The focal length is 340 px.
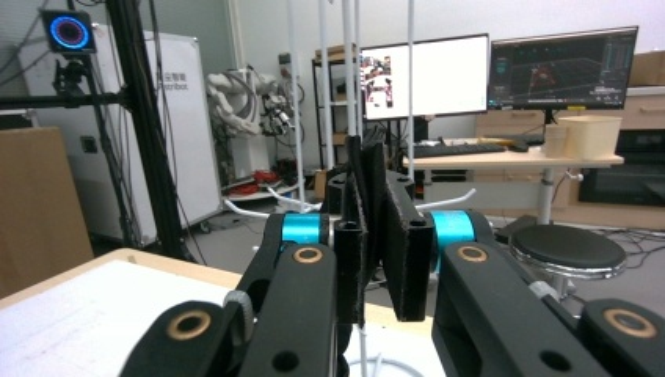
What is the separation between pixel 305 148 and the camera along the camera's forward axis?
3.692 m

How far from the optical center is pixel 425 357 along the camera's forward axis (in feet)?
1.295

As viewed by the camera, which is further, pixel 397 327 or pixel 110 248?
pixel 110 248

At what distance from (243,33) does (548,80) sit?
3026mm

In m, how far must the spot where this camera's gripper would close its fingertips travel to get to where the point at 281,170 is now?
3.296

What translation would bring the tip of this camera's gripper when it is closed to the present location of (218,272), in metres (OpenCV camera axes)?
(-0.228, 0.156, 0.540)

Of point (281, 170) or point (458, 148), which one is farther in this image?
point (281, 170)

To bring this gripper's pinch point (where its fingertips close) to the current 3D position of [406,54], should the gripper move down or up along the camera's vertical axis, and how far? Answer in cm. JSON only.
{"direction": "up", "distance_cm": 63.9}

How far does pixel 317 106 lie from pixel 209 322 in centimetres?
339.2

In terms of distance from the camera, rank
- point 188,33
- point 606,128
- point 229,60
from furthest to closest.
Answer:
1. point 229,60
2. point 188,33
3. point 606,128

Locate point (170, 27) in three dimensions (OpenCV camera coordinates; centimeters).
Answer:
(-140.0, -137.2, 290.8)

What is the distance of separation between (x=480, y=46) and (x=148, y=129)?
4.893ft

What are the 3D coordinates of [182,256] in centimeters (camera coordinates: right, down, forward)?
(-68.3, 31.4, 154.2)

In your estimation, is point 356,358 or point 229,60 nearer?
point 356,358

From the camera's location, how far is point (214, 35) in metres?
3.352

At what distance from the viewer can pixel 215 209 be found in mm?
2681

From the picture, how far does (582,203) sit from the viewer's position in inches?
86.15

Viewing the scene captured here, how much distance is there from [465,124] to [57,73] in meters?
2.536

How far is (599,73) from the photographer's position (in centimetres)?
142.5

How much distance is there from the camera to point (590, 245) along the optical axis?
106.6cm

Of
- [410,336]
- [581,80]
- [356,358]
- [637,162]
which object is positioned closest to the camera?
[356,358]

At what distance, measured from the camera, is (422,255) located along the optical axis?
0.265 ft

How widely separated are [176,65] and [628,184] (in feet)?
9.684

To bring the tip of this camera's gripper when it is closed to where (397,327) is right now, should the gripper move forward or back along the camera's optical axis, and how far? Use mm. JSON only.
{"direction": "forward", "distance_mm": 335}

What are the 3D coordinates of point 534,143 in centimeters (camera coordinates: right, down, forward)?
(89.9, -19.6, 151.8)

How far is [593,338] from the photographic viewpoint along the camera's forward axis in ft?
0.172

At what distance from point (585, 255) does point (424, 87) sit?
98.5cm
